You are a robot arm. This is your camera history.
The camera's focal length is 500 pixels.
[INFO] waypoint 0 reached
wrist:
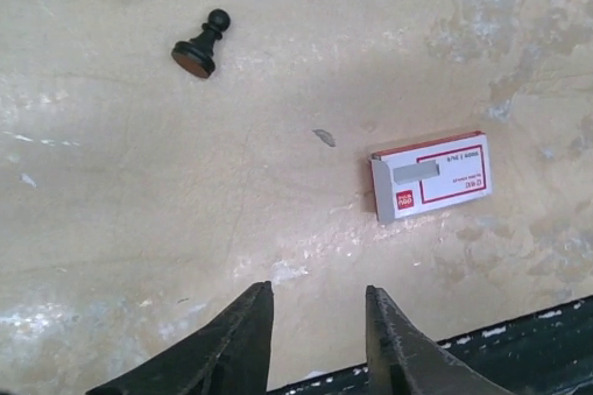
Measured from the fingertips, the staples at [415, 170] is 14.8 cm away.
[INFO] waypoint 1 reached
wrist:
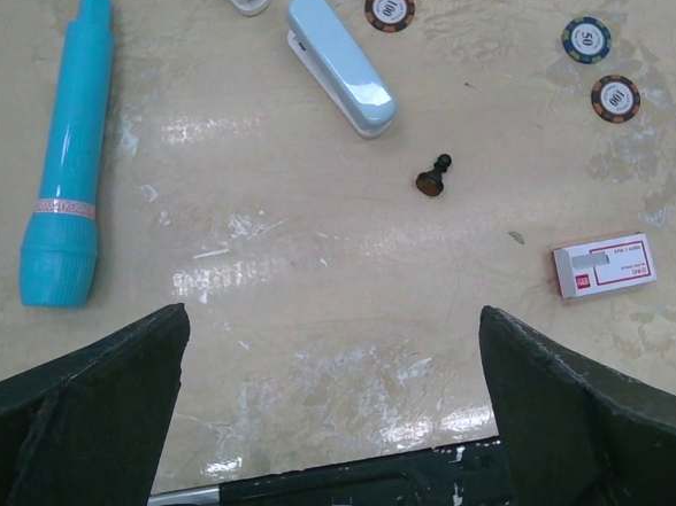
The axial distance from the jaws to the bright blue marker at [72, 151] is 18.3 cm.
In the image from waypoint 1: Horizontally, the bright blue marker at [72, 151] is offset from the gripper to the left.
